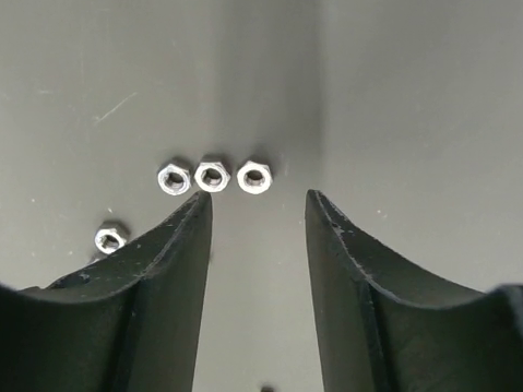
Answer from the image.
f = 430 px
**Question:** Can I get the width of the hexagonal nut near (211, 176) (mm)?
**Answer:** 15mm

